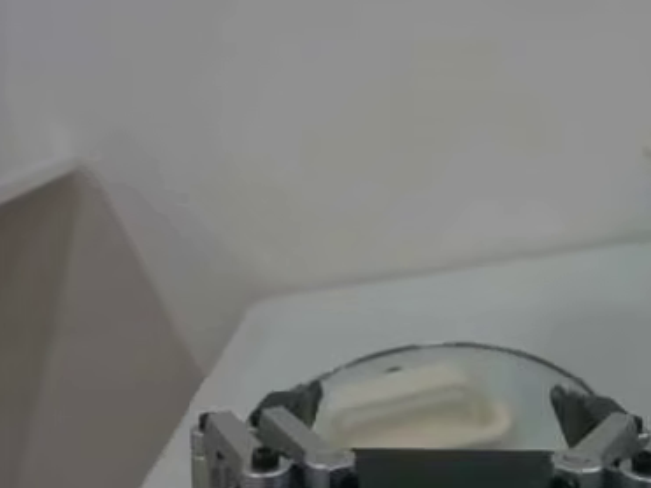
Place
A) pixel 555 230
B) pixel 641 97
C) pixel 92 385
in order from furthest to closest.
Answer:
pixel 92 385 > pixel 555 230 > pixel 641 97

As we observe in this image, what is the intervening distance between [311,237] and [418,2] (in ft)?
0.914

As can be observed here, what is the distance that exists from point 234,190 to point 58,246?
0.785 feet

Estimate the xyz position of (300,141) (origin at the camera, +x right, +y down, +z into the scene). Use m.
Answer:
(-0.024, -0.111, 0.638)

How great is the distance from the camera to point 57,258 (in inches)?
29.94

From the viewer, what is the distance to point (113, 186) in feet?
2.319

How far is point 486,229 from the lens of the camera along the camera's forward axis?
0.629 m

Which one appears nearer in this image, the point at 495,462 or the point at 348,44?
the point at 495,462

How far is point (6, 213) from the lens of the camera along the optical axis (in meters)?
0.747

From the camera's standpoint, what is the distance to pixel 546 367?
43.7cm

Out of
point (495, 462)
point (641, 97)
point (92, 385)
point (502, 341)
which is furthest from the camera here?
point (92, 385)

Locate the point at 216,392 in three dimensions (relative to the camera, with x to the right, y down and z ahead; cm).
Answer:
(-9.7, 13.5, 54.4)

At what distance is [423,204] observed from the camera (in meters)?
0.634

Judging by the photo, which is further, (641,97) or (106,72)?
(106,72)

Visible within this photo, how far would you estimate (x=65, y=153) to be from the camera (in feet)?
2.305

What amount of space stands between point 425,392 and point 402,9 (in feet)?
1.275

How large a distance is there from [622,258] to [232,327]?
47.0cm

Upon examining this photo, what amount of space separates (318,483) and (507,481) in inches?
1.90

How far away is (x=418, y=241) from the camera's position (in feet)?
2.139

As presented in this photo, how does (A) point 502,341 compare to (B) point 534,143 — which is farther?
(B) point 534,143

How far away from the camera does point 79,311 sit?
78.5 cm

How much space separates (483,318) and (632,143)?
0.246m

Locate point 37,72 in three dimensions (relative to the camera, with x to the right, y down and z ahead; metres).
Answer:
(-0.303, -0.182, 0.672)
